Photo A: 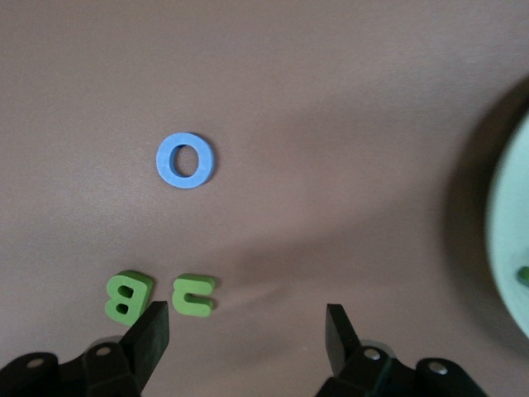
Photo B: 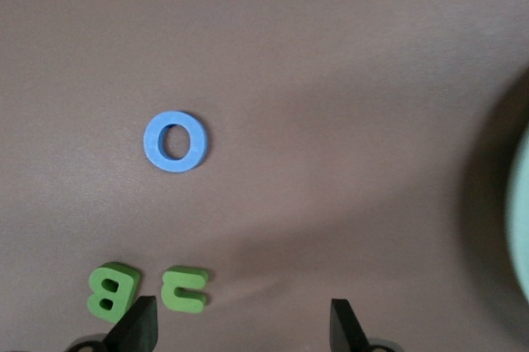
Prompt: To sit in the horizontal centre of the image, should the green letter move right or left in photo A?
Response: Right.

